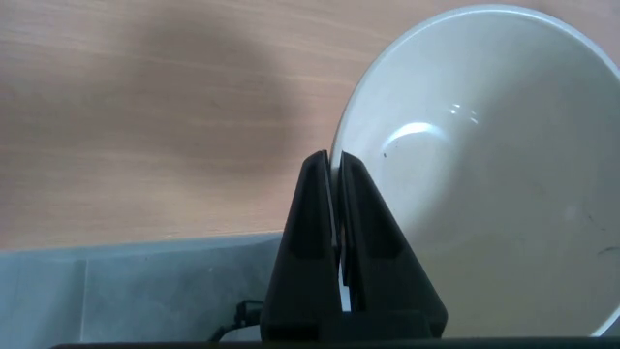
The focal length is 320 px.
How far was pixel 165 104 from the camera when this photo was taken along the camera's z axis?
0.260m

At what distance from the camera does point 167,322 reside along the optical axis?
2.887ft

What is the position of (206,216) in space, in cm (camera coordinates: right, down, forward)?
(-8.3, 3.1, 25.5)

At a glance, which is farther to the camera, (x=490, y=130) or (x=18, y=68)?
(x=18, y=68)

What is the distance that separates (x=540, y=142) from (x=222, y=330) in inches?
37.63

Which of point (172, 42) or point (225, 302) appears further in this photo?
point (225, 302)

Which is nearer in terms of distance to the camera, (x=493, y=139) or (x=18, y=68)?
(x=493, y=139)

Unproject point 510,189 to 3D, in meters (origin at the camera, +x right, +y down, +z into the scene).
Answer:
(0.119, 0.007, 0.185)

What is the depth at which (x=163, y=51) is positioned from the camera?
0.267m

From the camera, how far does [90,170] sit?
231 millimetres

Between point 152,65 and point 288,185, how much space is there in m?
0.152

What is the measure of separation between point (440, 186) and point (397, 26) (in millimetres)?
261

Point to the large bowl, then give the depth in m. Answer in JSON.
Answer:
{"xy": [484, 174], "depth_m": 0.190}

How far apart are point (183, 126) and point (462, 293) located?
0.769ft

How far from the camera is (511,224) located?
18.2 cm

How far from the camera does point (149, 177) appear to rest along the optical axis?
245mm

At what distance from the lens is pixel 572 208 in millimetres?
167

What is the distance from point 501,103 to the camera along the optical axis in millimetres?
176
